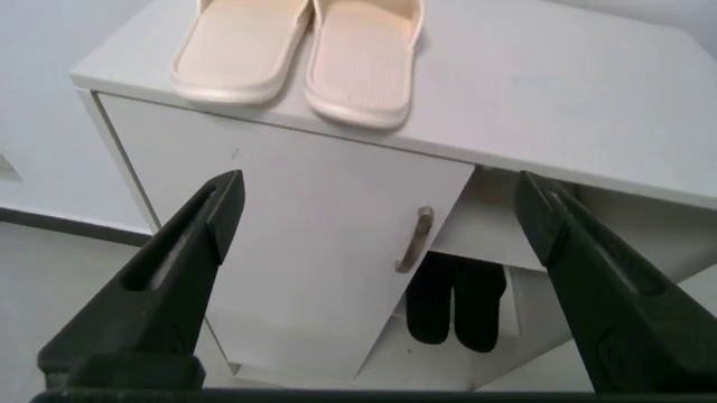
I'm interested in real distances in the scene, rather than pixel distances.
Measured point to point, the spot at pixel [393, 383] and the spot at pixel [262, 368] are 25.6 cm apart.
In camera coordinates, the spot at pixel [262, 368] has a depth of 71.3 cm.
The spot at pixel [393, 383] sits 66.4 cm from the camera.
